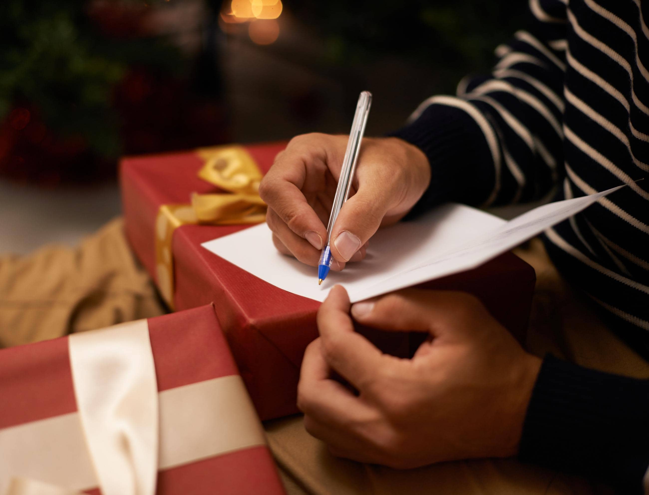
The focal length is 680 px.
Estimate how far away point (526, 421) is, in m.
0.34
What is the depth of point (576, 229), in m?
0.46
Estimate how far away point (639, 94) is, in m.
0.40
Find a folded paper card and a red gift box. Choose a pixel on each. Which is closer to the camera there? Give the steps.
Folded paper card: at (400, 251), depth ≈ 42.9 cm
Red gift box: at (257, 301), depth ≈ 37.4 cm
Comparison: 37.4 < 42.9
Closer: red gift box
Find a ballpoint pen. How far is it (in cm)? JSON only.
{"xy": [345, 177], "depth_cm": 41.7}
